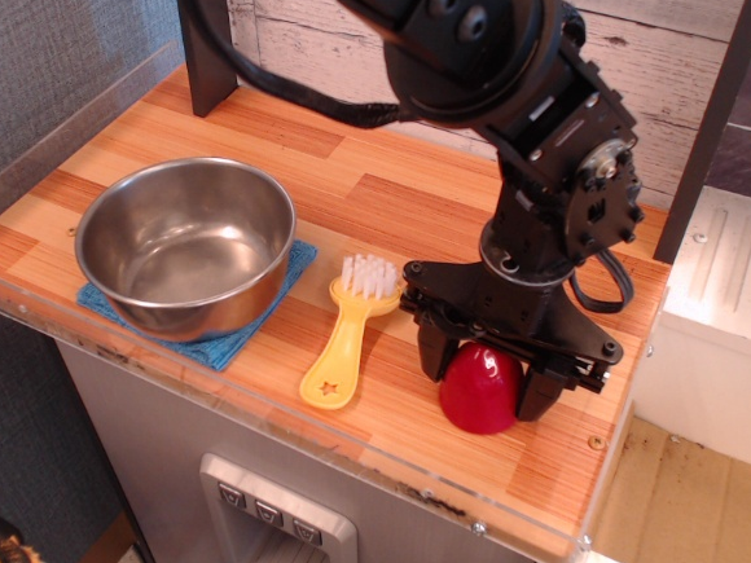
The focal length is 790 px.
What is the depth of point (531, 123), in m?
0.233
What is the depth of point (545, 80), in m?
0.220
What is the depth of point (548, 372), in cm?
35.1
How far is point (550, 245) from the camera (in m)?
0.294
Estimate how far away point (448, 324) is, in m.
0.368
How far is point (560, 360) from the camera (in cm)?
35.3
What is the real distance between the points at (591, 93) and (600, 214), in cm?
6.7
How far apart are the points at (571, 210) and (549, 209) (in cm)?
2.0
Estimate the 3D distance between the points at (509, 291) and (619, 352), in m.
0.059
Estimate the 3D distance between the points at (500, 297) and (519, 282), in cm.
2.7
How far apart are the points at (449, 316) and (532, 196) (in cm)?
9.9
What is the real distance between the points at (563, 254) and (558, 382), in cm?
7.6
